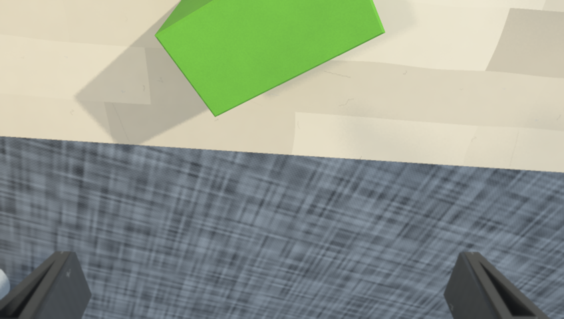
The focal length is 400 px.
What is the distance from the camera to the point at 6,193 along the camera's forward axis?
0.333m

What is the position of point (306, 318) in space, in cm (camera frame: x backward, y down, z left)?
(-43.8, 17.4, -2.6)

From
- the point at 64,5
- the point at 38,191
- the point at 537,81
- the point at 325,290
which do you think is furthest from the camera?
the point at 325,290

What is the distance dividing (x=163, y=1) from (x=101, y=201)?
0.181 m

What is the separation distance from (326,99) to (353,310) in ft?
0.842

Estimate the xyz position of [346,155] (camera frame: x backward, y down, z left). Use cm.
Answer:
(-30.7, -0.3, -4.9)

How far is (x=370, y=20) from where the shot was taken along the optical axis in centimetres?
18.0

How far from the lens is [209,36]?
0.608ft

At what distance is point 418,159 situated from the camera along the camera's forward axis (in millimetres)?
309

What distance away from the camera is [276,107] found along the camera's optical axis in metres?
0.283

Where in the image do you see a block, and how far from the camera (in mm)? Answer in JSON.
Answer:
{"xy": [260, 42], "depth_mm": 187}

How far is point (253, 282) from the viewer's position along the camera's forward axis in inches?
15.77

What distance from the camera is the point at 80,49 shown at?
0.258 m

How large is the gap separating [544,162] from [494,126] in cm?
5.8

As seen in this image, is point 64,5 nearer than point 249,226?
Yes

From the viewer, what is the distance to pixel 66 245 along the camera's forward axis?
1.216 feet

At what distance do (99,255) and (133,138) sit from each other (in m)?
0.146

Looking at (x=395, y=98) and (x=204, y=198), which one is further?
(x=204, y=198)
